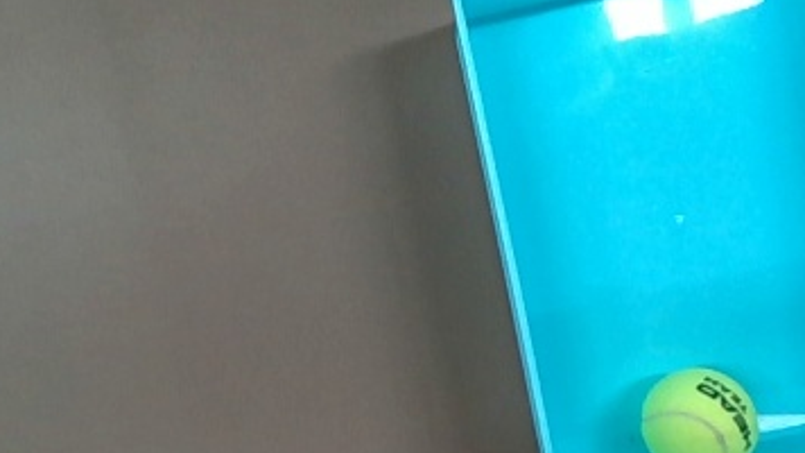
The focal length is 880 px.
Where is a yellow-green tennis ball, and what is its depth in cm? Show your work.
Location: (699, 415)
Edges: (643, 423), (756, 423)
Size in pixels = 756 - 643 = 113 px
True size: about 6.3 cm
Distance = focal length * true size / size in pixels = 880 * 6.3 / 113 = 49.1 cm
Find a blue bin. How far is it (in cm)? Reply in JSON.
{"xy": [720, 98], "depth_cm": 53.4}
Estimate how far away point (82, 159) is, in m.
0.547
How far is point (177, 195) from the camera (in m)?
0.548
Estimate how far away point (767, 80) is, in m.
0.532
